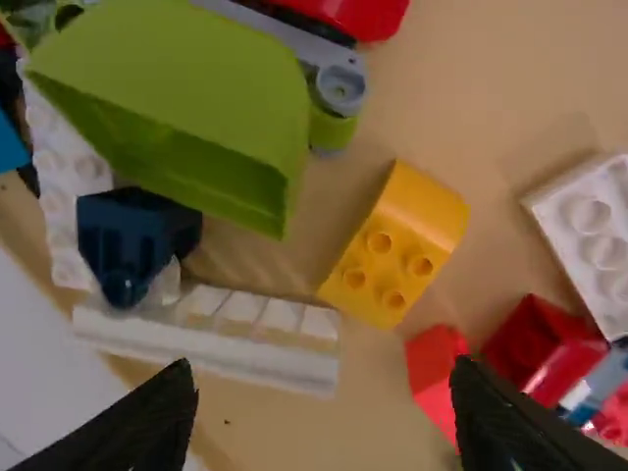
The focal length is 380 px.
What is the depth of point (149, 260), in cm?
13.2
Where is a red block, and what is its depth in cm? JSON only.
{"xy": [432, 369], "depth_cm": 14.6}
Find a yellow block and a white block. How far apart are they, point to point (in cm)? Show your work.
Yellow block: pixel (396, 245), depth ~ 13.1 cm
White block: pixel (212, 339), depth ~ 13.2 cm
Difference in the image plane ~ 7.1 cm
Depth difference = 13.2 - 13.1 = 0.1 cm
Distance = sqrt(difference in the image plane**2 + depth difference**2) = sqrt(7.1**2 + 0.1**2) = 7.1 cm
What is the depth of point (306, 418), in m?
0.194
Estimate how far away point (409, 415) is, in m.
0.185
